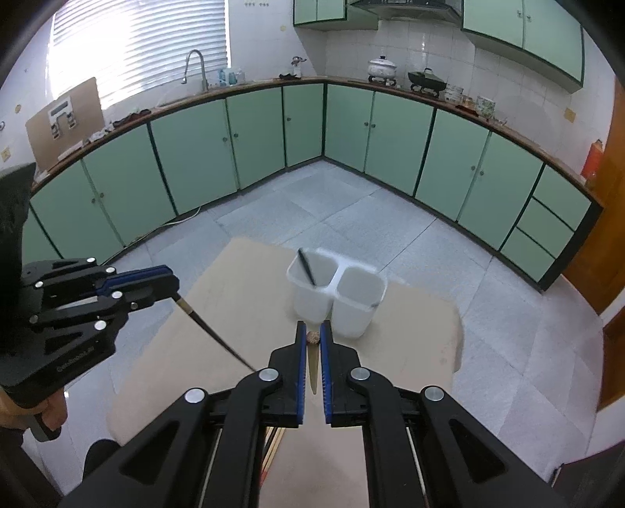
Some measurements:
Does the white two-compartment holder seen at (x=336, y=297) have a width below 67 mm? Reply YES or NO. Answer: NO
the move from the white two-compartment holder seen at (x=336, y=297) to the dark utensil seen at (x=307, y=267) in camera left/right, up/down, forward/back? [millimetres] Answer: left by 43 mm, up by 42 mm and forward by 62 mm
